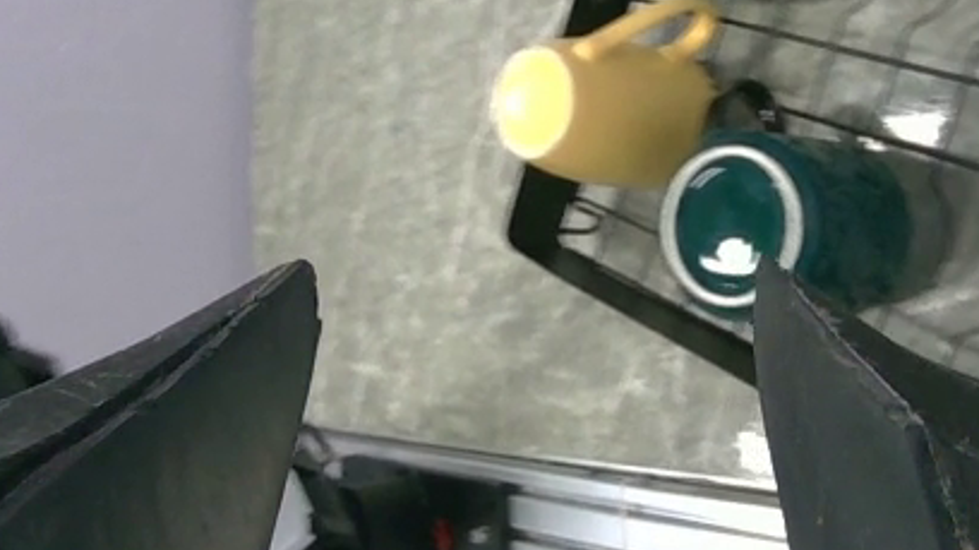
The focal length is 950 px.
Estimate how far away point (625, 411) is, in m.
0.583
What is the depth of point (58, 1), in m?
0.841
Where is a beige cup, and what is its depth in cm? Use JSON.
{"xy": [601, 106], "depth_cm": 46.3}
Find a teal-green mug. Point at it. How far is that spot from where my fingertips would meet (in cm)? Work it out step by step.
Where the fingertips would meet: pixel (530, 290), depth ≈ 14.9 cm
Teal-green mug: pixel (819, 207), depth ≈ 38.6 cm
Forward = object depth - fingertip depth = 38.6 - 14.9 = 23.7 cm
Right of the fingertips ≈ 11.0 cm
Down from the fingertips ≈ -0.4 cm
Straight-line distance = sqrt(forward^2 + right^2 + down^2) = sqrt(23.7^2 + 11.0^2 + (-0.4)^2) = 26.1 cm
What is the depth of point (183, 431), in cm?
9.8
